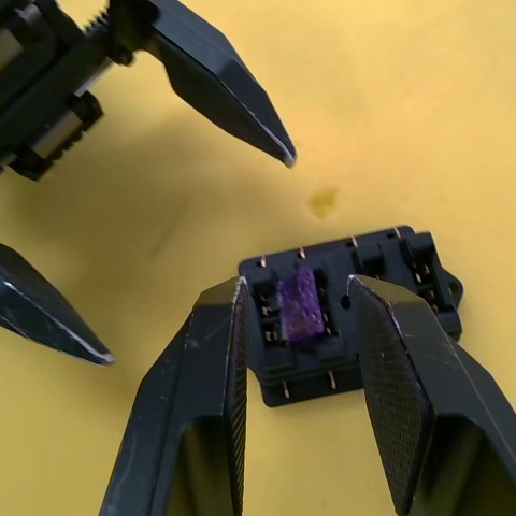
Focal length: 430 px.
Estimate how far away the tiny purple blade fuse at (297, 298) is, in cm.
13.9
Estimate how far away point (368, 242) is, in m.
0.148
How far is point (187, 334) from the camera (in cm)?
7.4
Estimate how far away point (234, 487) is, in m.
0.068
